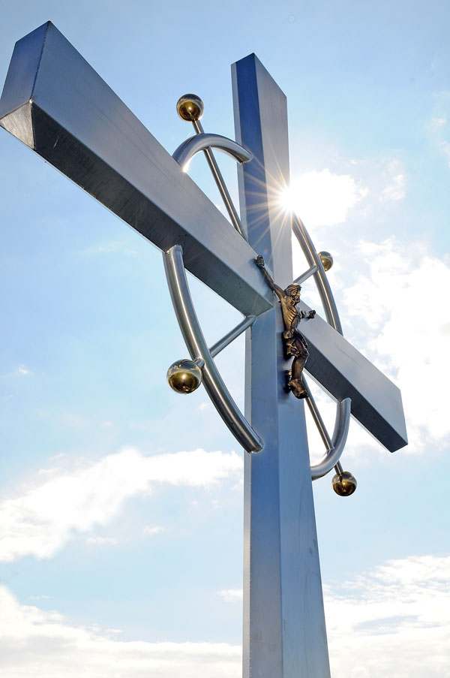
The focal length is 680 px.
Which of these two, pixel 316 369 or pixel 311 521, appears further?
pixel 316 369

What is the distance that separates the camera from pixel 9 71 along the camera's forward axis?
186 cm

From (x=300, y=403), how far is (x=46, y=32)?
4.69 ft

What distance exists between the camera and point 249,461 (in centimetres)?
219

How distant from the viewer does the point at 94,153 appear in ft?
6.27

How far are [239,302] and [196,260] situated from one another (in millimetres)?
296

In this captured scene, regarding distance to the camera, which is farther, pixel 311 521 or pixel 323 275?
pixel 323 275

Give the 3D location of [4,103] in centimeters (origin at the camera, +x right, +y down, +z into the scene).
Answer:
(-59, -63, 180)

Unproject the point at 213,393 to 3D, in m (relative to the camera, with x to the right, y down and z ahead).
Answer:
(-0.04, 0.17, 2.07)

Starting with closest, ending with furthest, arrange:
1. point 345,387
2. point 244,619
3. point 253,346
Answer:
point 244,619
point 253,346
point 345,387

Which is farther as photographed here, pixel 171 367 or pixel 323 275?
pixel 323 275

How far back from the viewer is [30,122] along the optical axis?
5.82 ft

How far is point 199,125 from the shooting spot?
2785 millimetres

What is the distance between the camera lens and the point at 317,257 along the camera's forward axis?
10.7ft

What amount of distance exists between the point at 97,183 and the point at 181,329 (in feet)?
1.65

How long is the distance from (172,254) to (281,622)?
45.4 inches

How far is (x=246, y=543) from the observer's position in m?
2.01

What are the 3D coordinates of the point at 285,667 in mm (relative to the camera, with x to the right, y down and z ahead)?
(157, 854, 1757)

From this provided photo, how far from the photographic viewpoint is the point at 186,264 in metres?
2.37

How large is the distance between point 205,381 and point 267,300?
0.63 metres

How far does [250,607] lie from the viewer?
1877 mm

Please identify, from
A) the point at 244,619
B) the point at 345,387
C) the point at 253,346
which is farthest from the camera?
the point at 345,387

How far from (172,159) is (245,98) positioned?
1.02 metres
